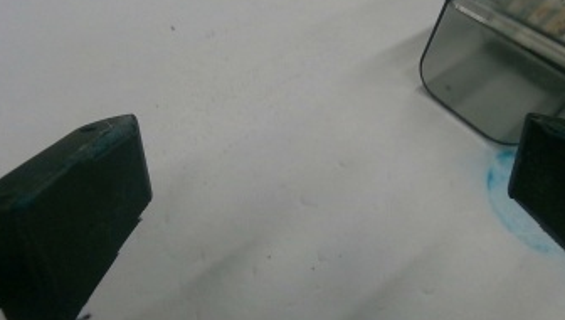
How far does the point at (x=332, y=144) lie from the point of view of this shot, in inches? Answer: Approximately 6.0 in.
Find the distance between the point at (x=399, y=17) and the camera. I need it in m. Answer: Approximately 0.211 m.
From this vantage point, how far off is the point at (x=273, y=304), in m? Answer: Approximately 0.114 m.
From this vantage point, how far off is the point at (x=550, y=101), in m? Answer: Approximately 0.130 m.
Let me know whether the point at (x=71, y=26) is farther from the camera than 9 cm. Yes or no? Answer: Yes.
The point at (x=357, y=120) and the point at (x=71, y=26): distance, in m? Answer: Approximately 0.144 m.
